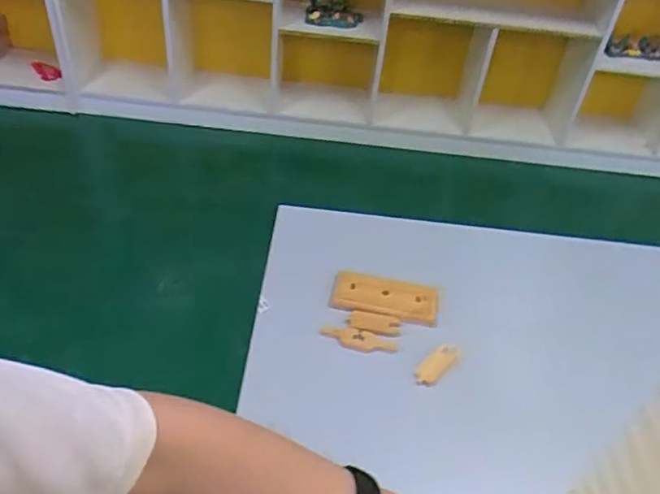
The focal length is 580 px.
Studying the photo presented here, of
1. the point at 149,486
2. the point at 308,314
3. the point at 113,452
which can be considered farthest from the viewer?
the point at 308,314

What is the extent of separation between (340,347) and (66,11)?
86.84 inches

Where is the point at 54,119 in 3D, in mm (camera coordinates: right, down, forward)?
(-1202, -554, 2526)

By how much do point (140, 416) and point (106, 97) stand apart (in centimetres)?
239.4

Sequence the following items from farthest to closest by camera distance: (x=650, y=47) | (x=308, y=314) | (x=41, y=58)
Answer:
(x=41, y=58), (x=650, y=47), (x=308, y=314)

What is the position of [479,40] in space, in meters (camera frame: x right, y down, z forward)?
(0.587, -0.815, 2.283)

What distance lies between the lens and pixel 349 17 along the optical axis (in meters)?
2.21

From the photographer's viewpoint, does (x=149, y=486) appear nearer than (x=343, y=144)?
Yes

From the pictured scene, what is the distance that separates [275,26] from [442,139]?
830 millimetres

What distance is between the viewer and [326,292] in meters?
0.73

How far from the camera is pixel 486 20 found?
7.077 ft

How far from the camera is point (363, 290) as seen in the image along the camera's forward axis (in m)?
0.73

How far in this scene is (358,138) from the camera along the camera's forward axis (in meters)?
2.51

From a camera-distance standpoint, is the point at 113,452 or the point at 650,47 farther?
the point at 650,47

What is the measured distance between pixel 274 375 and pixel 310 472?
349mm

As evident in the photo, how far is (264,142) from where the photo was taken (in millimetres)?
2517

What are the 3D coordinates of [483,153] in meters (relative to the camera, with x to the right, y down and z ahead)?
(0.645, -0.395, 2.441)

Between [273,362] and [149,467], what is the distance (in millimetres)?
393

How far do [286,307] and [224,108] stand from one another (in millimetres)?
1832

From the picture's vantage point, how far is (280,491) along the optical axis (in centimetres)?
35.2

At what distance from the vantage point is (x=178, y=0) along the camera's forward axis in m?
2.22

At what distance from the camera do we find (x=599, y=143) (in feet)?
7.50
